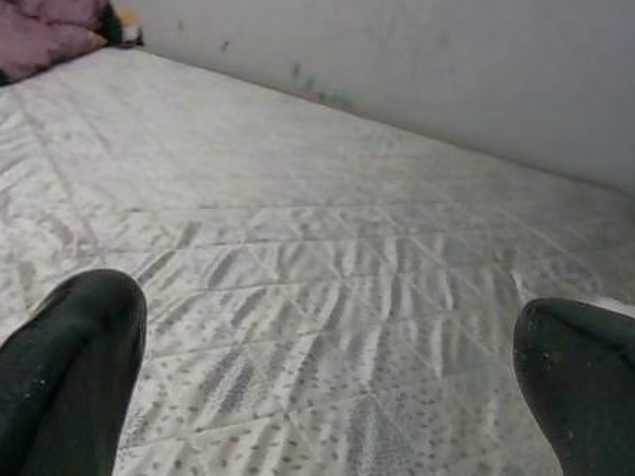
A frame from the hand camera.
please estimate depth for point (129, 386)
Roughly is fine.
Maybe 9 centimetres.
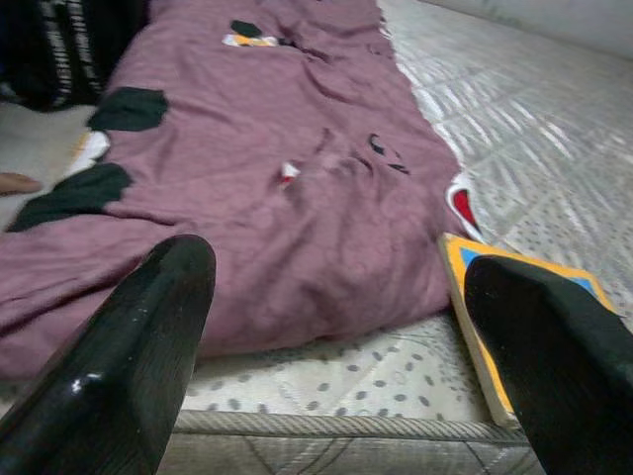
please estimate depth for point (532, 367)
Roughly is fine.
Maybe 7 centimetres.
